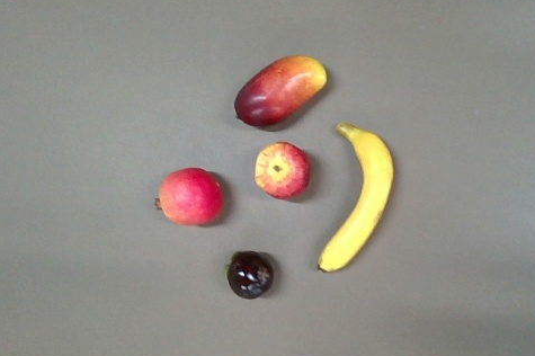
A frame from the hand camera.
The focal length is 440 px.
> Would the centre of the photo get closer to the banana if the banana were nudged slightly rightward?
no
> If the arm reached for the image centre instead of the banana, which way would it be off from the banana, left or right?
left
